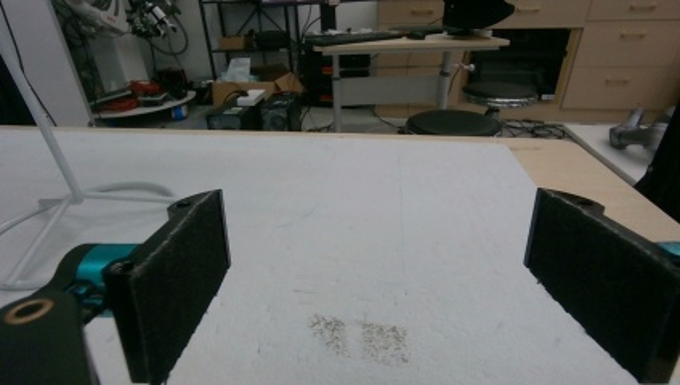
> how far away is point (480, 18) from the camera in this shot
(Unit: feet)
5
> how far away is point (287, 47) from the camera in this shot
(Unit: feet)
10
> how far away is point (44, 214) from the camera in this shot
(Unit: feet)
1
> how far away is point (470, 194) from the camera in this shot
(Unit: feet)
1
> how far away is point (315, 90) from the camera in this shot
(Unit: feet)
10
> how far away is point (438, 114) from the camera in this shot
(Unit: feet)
4
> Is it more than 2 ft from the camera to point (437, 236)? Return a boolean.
False
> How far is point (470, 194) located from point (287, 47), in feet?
10
